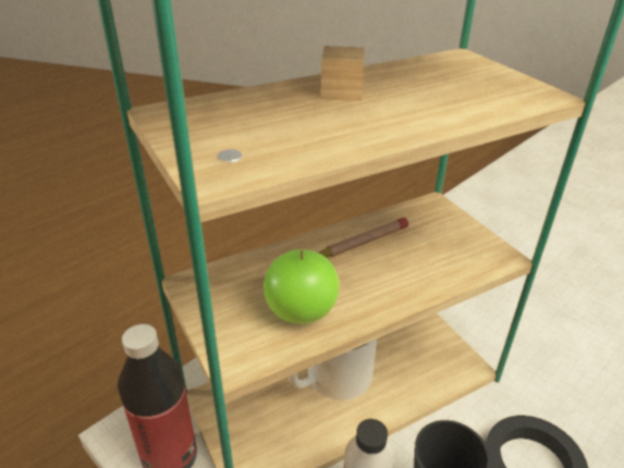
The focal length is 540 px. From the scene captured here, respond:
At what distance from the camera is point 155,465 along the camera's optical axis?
576 mm

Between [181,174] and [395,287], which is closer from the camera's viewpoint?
[181,174]

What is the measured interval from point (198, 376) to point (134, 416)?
184mm

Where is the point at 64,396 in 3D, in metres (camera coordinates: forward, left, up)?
(1.593, 0.717, -0.473)

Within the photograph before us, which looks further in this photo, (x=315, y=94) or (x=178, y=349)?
(x=178, y=349)

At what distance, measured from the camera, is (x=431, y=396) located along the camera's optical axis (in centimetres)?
67.1

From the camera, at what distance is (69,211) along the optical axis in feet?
7.726

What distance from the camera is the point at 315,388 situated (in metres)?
0.677

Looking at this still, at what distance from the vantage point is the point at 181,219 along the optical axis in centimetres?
231.9

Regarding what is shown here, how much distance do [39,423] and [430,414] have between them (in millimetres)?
1278

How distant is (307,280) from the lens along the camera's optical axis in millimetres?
475

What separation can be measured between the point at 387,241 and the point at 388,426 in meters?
0.219

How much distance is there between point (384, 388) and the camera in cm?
68.1

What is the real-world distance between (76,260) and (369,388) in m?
1.713

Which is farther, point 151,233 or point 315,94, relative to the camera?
point 151,233

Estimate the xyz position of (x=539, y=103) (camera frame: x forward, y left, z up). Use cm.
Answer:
(47.4, -20.0, 11.4)

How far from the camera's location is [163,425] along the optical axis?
539mm
